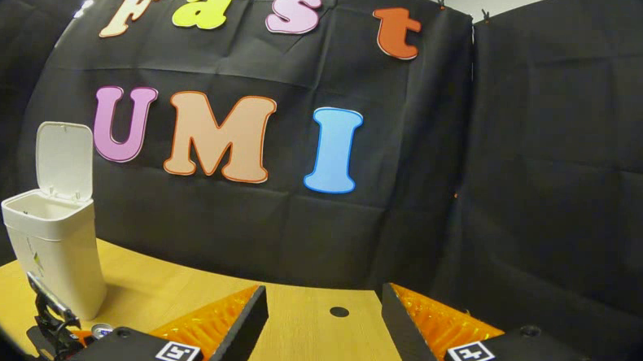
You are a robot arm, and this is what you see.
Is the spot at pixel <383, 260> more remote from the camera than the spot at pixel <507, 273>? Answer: yes
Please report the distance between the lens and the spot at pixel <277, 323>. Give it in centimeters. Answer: 53.8
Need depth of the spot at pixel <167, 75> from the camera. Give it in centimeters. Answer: 71.3
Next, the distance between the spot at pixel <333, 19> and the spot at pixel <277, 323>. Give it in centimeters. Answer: 106.0
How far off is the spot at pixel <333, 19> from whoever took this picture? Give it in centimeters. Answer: 78.6
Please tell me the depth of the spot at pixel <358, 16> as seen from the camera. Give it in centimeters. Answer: 80.3
